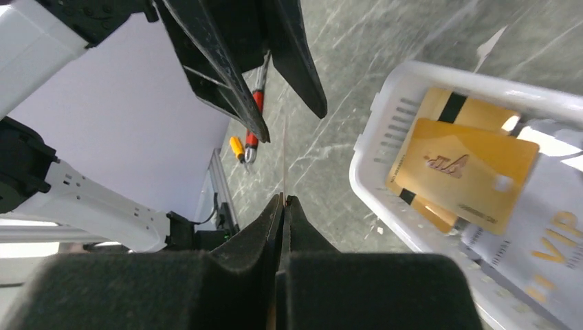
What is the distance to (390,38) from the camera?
28.5 centimetres

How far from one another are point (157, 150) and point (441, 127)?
0.70m

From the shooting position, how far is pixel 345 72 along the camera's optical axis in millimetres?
341

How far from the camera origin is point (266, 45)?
0.22 metres

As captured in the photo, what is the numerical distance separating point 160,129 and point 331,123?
515 mm

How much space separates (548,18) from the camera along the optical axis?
0.17m

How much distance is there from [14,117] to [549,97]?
82.3 centimetres

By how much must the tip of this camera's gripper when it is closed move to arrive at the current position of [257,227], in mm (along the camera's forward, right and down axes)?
(-52, -7, 2)

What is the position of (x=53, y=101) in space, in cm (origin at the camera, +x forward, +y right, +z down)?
(60.0, -49.4, -12.6)

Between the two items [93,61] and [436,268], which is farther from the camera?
[93,61]

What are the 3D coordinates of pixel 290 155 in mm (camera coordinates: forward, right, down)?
(432, -9, -11)

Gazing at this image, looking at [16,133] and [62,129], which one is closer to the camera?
[16,133]

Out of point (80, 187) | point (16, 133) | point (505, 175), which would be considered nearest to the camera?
point (505, 175)

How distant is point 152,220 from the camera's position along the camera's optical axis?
19.03 inches

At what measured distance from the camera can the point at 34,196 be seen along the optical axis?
0.35m

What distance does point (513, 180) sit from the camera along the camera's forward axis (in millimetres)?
162

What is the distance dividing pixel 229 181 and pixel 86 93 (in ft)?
1.13

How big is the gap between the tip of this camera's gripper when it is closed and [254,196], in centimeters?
39.1

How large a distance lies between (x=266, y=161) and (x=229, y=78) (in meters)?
0.34

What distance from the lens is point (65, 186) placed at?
374mm

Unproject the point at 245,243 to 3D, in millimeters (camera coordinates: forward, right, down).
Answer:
(85, -15, 23)

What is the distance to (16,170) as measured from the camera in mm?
327

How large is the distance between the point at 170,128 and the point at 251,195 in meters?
0.32

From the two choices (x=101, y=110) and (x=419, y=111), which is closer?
(x=419, y=111)

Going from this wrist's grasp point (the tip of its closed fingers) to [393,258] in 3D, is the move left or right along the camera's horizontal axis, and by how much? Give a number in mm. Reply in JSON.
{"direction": "right", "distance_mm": 16}

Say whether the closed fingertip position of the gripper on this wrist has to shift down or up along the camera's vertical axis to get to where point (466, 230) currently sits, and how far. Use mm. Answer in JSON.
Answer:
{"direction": "down", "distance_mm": 22}

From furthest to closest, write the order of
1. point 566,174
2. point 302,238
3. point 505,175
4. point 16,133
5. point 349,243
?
point 16,133, point 349,243, point 505,175, point 566,174, point 302,238
